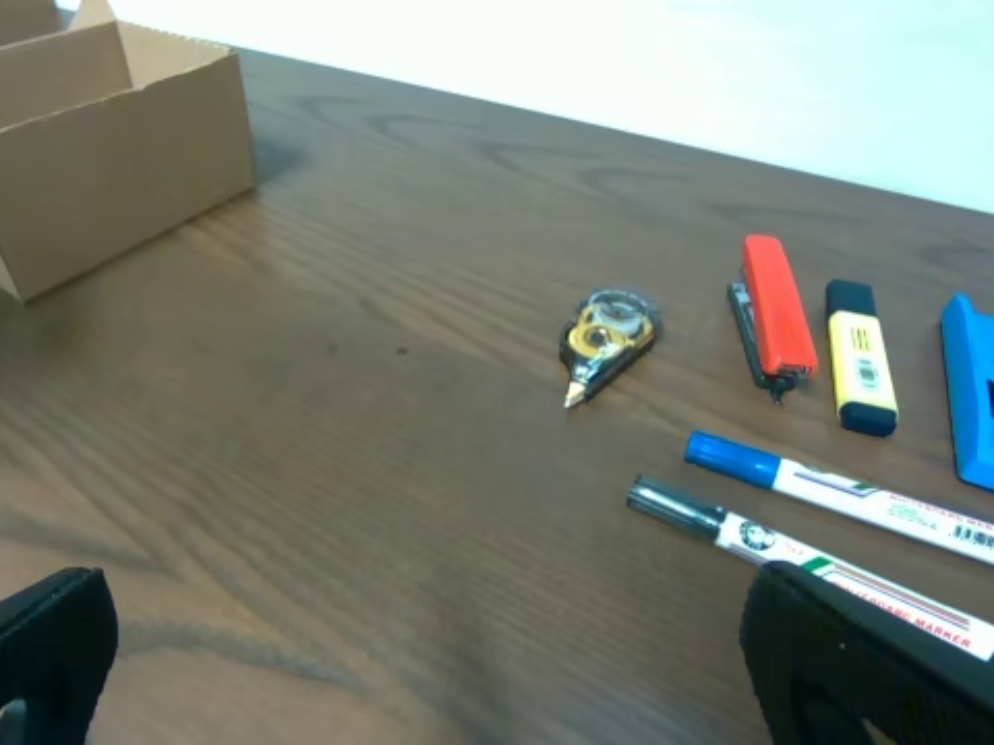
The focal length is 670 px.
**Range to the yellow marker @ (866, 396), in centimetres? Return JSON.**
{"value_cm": 32.3}

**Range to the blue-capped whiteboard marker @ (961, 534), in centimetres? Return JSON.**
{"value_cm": 26.7}

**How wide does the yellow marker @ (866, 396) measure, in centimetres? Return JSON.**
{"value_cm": 2.8}

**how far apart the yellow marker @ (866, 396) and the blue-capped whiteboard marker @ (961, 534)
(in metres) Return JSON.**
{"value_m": 0.078}

